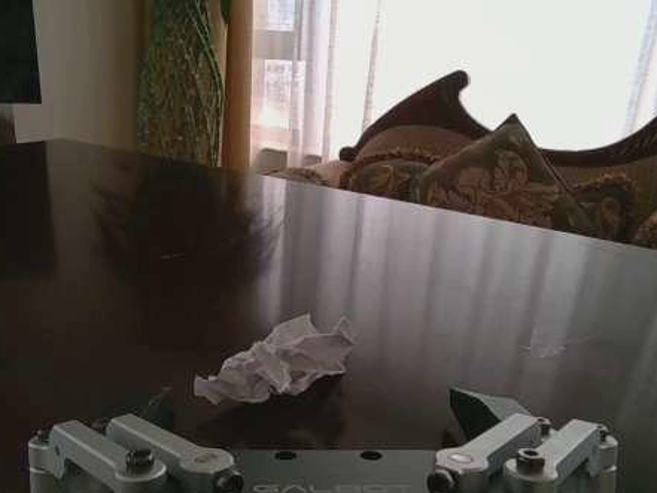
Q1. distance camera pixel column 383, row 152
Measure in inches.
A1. roughly 62.3 in

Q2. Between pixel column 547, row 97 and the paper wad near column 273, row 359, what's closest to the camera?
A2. the paper wad near column 273, row 359

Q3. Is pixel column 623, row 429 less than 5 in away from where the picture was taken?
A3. no

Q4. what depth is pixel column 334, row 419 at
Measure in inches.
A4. roughly 8.3 in

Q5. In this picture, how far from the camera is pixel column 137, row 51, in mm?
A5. roughly 2761 mm

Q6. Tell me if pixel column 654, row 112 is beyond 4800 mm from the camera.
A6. no

